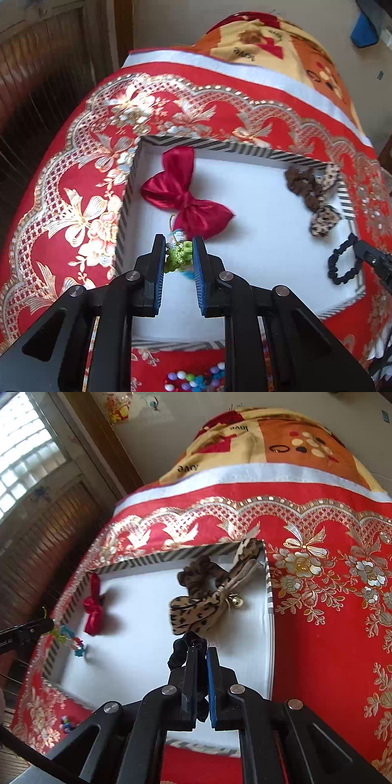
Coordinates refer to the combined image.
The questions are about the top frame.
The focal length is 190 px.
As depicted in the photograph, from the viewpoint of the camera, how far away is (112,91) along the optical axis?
290 mm

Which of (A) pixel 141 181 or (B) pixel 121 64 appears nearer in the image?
(A) pixel 141 181

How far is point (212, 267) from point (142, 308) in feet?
0.132

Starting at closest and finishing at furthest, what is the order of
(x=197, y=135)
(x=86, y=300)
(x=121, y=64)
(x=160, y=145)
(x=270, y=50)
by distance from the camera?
(x=86, y=300), (x=160, y=145), (x=197, y=135), (x=270, y=50), (x=121, y=64)

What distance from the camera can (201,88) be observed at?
30.1cm

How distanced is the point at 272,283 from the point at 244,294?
157 millimetres

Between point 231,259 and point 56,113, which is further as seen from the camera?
point 56,113

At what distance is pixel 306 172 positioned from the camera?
9.69 inches

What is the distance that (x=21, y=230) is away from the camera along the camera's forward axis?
16.0 cm

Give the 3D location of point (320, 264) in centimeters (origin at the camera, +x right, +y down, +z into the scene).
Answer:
(18.2, 9.6, 21.1)

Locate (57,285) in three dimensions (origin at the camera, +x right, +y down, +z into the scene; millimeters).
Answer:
(-151, 101, 146)

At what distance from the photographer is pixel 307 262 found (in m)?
0.210

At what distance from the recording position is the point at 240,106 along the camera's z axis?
0.990 feet

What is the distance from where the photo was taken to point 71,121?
25.4 centimetres

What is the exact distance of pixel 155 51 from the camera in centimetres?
30.6

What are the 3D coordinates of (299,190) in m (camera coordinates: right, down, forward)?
(0.155, -0.009, 0.248)

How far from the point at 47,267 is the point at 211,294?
0.199m

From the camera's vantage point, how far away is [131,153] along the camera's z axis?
243 mm

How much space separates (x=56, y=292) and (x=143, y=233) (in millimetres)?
127

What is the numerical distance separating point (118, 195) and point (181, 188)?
0.261 feet

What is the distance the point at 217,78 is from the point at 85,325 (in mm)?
390

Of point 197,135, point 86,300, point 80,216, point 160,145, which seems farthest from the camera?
point 197,135

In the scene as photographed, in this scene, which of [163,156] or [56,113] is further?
[56,113]
